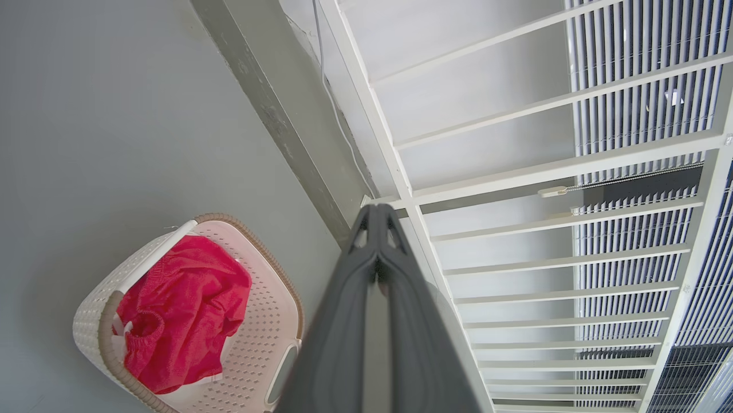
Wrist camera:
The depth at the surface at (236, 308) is 0.439m.
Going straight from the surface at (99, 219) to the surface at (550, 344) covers 1.551m.
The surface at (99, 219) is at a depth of 0.379m.
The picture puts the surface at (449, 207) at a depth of 1.149m.
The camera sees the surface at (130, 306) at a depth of 0.336m.
